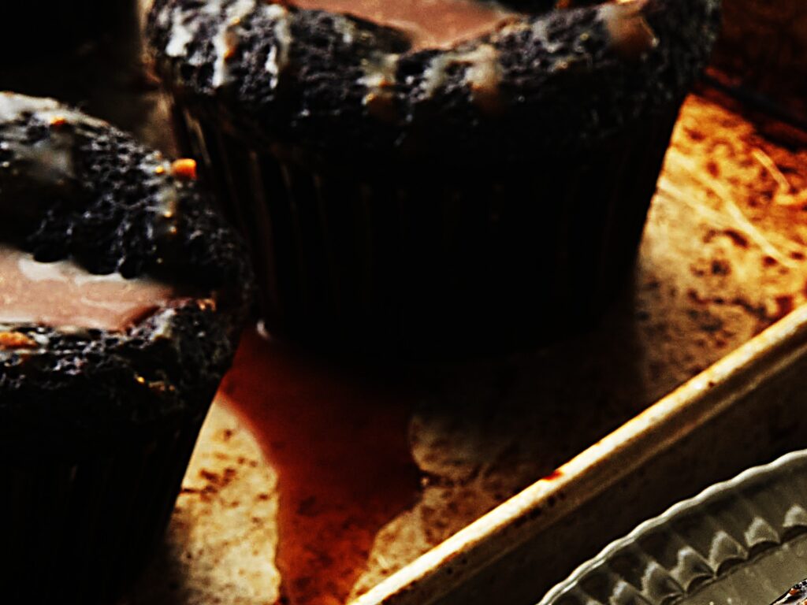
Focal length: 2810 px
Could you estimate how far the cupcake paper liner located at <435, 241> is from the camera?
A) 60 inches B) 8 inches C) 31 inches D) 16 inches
D) 16 inches
